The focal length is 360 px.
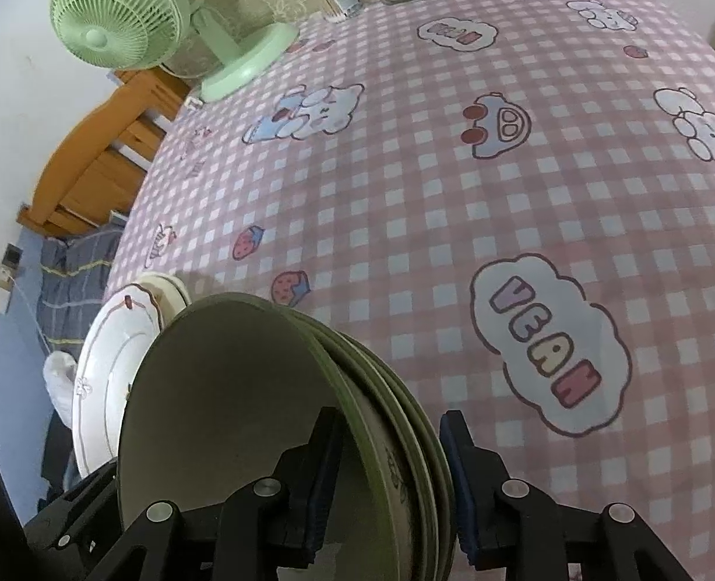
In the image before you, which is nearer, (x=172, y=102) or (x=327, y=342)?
(x=327, y=342)

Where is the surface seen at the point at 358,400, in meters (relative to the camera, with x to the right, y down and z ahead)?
(0.000, 0.024, 0.076)

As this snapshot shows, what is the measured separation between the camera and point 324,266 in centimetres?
22.4

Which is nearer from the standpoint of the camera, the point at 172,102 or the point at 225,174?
the point at 225,174

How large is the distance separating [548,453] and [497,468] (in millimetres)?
75

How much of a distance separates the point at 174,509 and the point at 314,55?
44.7 cm

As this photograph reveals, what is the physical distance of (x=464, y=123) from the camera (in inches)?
8.71

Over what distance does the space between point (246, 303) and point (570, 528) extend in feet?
0.33

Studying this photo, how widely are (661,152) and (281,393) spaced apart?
250 millimetres

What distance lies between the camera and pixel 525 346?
153 millimetres

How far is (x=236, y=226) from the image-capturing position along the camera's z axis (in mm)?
283

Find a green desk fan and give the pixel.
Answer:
(118,17)

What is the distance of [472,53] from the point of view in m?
0.25

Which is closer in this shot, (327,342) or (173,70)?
(327,342)

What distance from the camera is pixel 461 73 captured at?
24.5 cm

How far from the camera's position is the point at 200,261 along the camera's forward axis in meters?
0.29

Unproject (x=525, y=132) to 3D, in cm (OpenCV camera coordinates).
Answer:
(10.5, -10.5, 19.8)

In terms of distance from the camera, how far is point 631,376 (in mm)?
124
